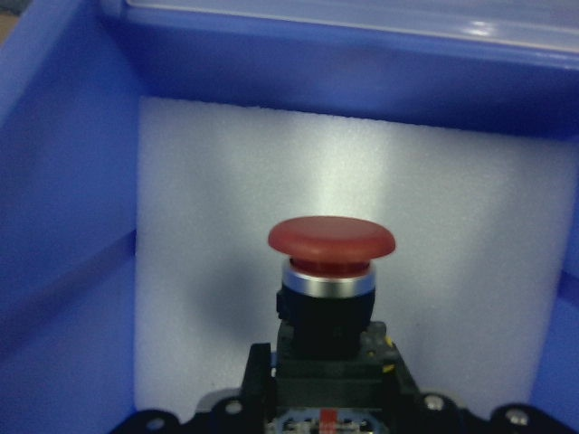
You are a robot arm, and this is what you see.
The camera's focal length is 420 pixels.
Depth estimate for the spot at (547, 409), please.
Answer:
176 mm
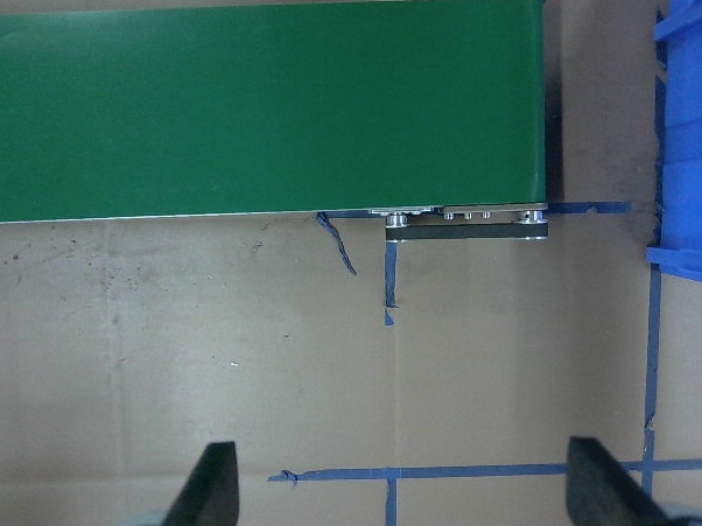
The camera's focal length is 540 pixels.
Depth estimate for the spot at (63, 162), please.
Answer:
404 mm
